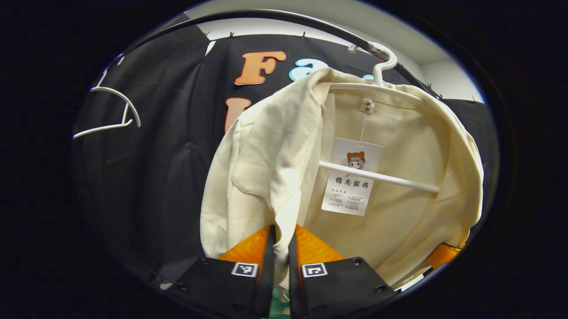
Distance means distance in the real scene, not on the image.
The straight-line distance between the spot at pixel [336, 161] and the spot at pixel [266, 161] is 2.7 inches.
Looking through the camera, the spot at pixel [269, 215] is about 5.7 inches away.
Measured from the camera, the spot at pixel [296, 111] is 4.5 inches away.
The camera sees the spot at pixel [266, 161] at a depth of 5.5 inches.
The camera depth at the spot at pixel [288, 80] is 24.9 inches.
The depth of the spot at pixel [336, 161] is 5.1 inches.
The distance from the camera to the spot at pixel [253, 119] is 6.0 inches.
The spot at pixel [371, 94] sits 4.4 inches from the camera.
